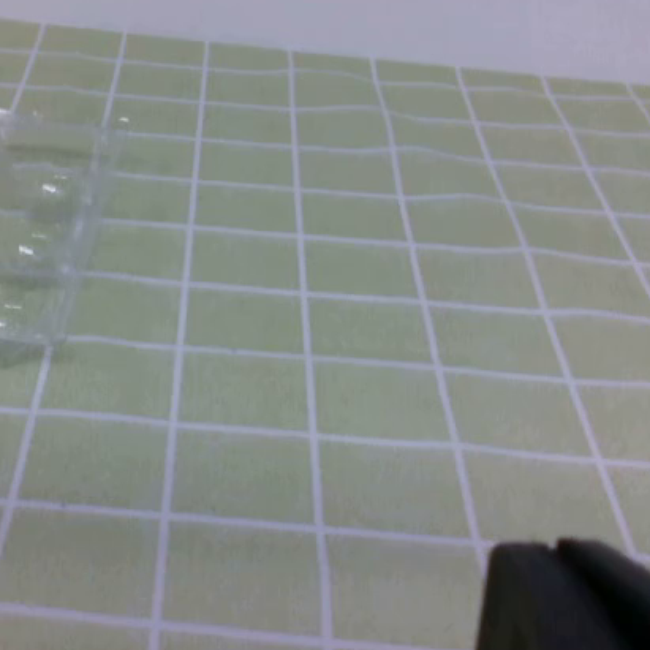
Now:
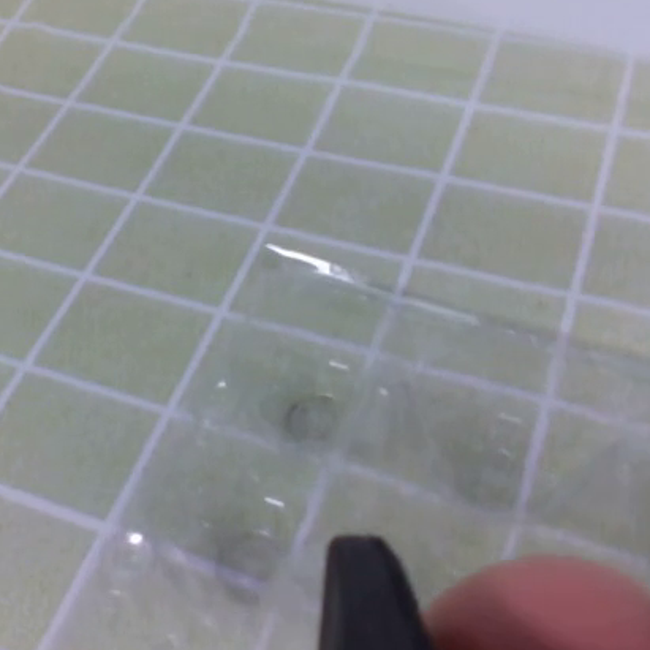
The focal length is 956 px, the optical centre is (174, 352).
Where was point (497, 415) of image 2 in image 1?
out of view
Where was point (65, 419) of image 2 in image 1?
out of view
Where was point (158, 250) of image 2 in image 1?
out of view
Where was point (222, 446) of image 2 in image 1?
out of view
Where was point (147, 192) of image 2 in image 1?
out of view
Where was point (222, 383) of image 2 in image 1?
out of view
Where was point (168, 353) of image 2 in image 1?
out of view
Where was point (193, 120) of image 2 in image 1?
out of view
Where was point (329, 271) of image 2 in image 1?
out of view
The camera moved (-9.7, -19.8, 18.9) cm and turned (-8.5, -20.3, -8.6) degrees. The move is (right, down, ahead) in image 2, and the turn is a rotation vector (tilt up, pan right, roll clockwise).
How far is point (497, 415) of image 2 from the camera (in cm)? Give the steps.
In image 1: out of view, so can't triangulate
Estimated depth: about 26.8 cm
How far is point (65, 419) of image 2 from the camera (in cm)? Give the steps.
In image 1: out of view, so can't triangulate
Estimated depth: about 27.1 cm
